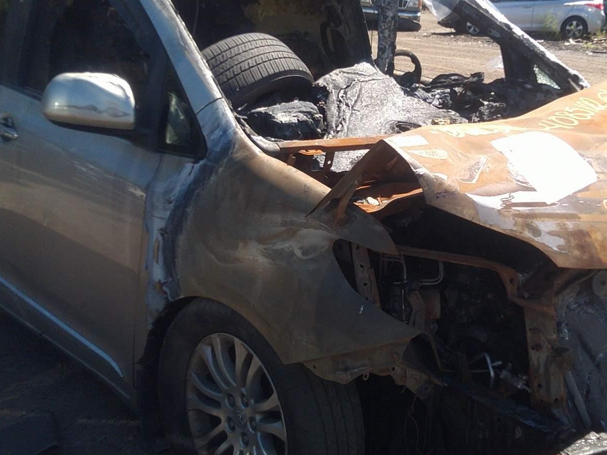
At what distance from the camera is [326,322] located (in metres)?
2.79

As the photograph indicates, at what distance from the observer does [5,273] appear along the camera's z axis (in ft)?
14.1

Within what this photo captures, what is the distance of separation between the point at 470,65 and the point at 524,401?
1455 cm

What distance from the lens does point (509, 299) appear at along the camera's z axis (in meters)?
2.98

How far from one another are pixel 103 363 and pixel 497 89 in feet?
7.52

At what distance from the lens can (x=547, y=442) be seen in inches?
107

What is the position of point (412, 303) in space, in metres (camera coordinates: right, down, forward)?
(0.34, 0.24, 2.99)

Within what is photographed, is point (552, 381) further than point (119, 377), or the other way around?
point (119, 377)

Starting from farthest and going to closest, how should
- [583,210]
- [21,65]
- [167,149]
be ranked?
[21,65], [167,149], [583,210]

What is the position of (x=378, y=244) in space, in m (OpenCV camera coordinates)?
(0.22, 0.05, 2.77)

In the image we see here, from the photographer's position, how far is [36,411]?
165 inches

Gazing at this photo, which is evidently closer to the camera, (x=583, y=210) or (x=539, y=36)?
(x=583, y=210)

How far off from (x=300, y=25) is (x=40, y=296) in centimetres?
193

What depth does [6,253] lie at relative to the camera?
13.9ft

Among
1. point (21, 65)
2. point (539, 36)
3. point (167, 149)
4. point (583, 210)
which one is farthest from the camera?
point (539, 36)

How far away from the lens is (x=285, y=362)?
9.40ft

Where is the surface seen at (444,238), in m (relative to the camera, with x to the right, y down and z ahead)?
(0.46, 0.04, 3.11)

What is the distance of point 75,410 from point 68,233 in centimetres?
89

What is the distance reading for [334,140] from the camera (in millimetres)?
3302

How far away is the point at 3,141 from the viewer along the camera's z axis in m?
4.06

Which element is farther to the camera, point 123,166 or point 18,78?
point 18,78

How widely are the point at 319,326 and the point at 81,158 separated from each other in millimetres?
1326

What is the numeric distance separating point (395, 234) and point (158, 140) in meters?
0.90
